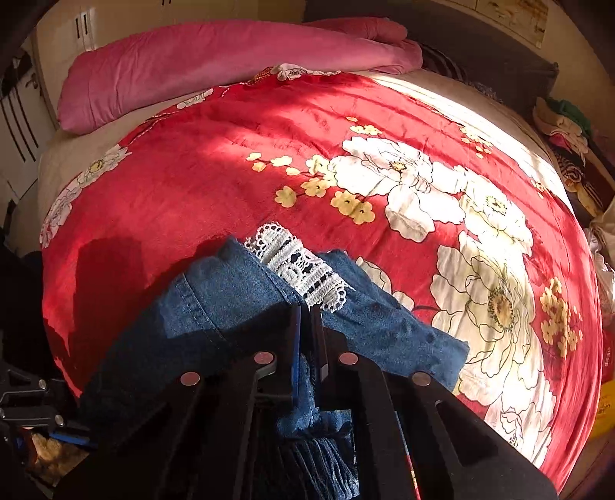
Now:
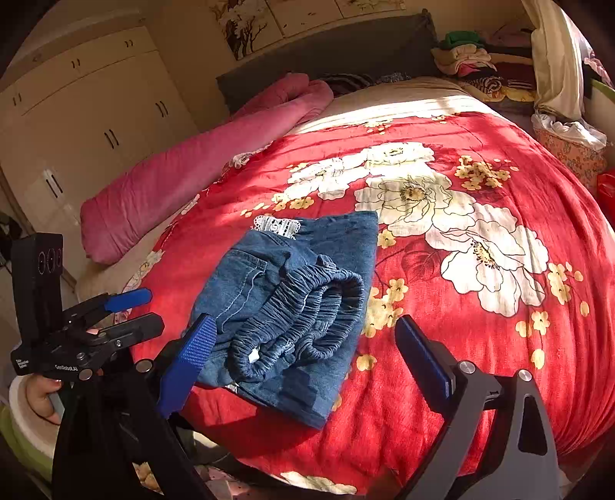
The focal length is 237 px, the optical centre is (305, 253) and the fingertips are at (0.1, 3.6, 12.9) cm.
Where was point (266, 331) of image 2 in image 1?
out of view
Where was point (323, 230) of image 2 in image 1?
[381, 340]
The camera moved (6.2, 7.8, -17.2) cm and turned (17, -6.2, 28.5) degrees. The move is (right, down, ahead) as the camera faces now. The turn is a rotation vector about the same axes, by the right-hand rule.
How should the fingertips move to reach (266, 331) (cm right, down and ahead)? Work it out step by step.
In image 1: out of view, so can't triangulate
Depth by eye: about 17.4 cm
Right of the camera: about -3.0 cm
Down from the camera: about 6.0 cm
Offset = (right, down, depth) - fingertips = (-3.0, 6.0, 17.4) - (0.1, 3.6, 12.9) = (-3.1, 2.4, 4.5) cm
Between the fingers? no
